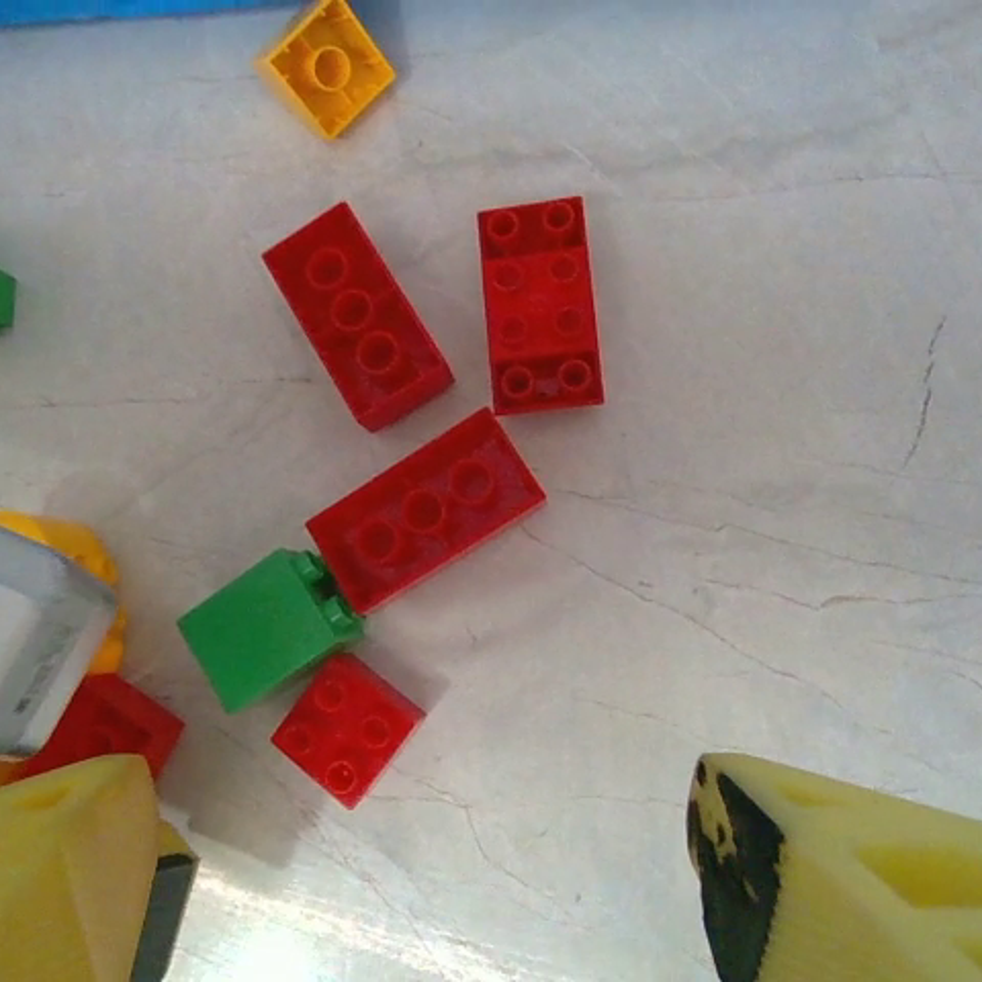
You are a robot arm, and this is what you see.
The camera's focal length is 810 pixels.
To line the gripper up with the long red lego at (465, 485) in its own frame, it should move 1.4 cm to the right and 2.8 cm down.
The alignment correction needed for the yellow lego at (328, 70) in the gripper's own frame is 2.9 cm to the left and 8.1 cm up.
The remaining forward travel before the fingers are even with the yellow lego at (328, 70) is 22.9 cm.
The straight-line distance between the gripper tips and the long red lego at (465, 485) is 14.5 cm.
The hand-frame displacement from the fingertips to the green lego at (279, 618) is 3.8 cm to the left, 5.9 cm down and 11.9 cm forward.
